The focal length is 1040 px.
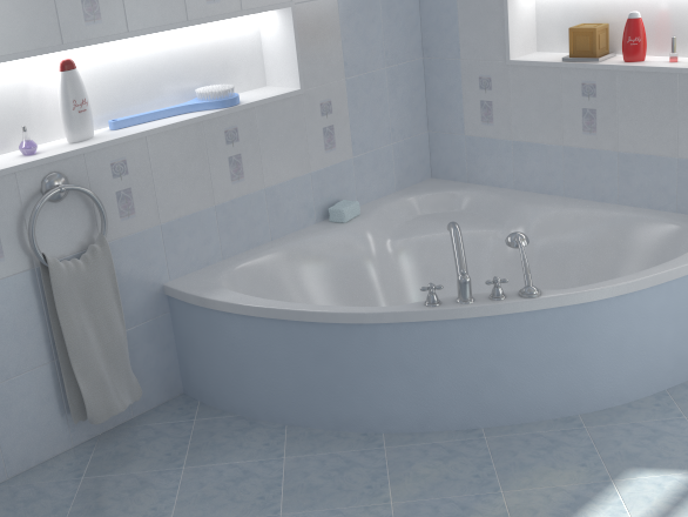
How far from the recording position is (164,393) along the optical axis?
12.8 ft

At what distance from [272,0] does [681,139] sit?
1.62m

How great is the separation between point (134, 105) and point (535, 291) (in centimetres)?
161

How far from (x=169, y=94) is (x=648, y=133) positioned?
183 cm

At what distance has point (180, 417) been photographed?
3766mm

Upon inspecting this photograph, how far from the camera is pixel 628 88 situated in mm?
3982

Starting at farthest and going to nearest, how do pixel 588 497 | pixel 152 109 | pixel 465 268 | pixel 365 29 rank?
pixel 365 29, pixel 152 109, pixel 465 268, pixel 588 497

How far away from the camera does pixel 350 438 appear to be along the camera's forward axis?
3495 mm

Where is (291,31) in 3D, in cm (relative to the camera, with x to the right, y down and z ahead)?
(-20, -88, 406)

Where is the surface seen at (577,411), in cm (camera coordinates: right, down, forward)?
(79, 52, 349)

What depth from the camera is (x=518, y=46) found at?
171 inches

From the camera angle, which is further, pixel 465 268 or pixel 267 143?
pixel 267 143

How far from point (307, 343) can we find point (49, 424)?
922 millimetres

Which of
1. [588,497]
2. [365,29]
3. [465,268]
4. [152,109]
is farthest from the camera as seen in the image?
[365,29]

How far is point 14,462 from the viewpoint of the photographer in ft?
11.4

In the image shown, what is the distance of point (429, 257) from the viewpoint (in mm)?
4318

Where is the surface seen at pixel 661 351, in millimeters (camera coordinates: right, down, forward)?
(1090, 320, 3543)

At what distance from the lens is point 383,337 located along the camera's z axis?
339cm

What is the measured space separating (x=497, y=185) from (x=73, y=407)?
2062 millimetres

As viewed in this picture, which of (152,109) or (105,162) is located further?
(152,109)

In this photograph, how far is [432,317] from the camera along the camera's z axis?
3.34m

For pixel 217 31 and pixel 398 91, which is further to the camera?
pixel 398 91

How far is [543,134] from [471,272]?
0.64 m
